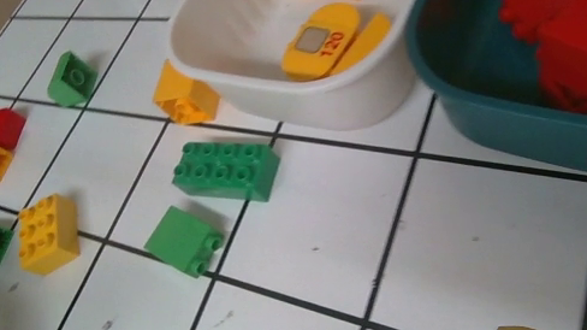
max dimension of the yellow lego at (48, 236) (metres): 0.05
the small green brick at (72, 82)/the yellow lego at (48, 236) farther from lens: small green brick
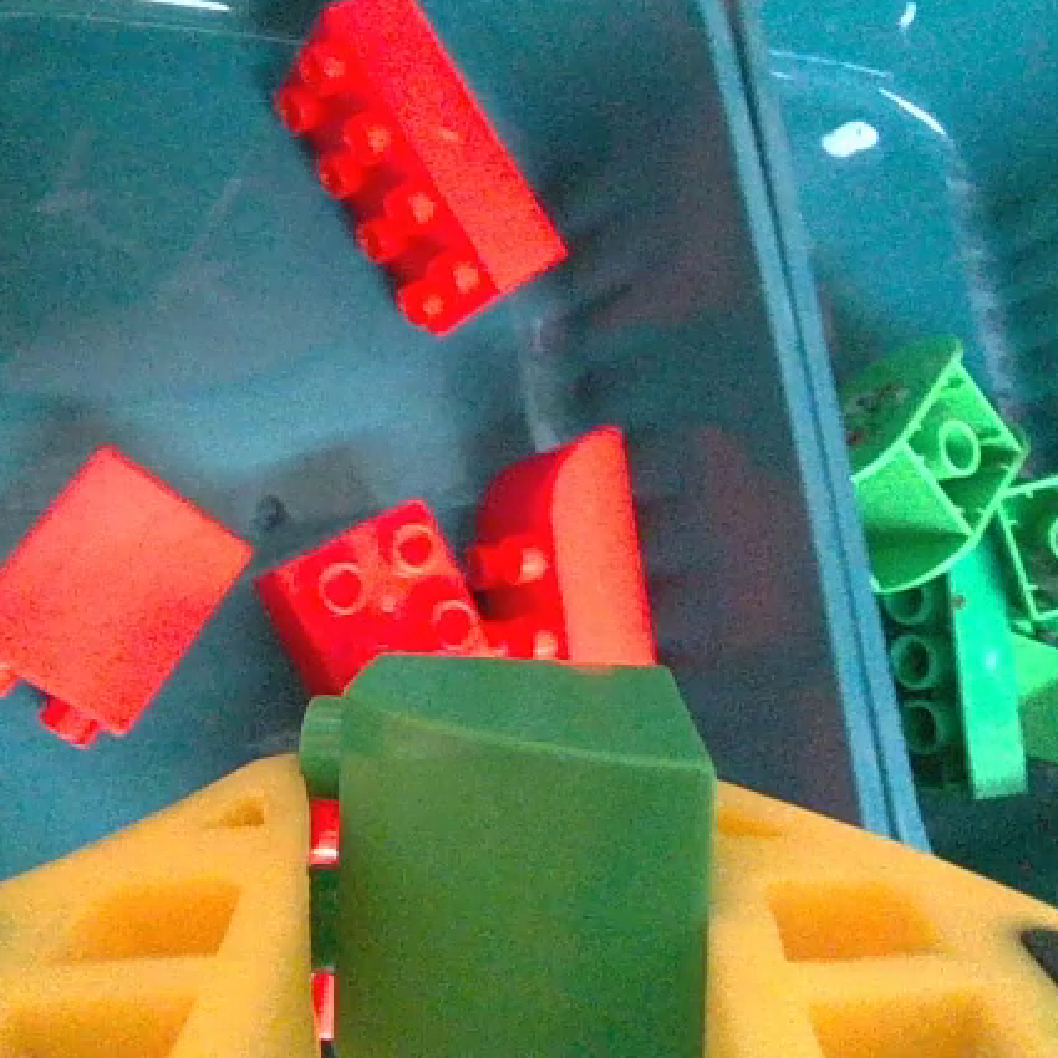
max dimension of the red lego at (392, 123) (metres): 0.06
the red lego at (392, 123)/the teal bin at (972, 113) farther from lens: teal bin
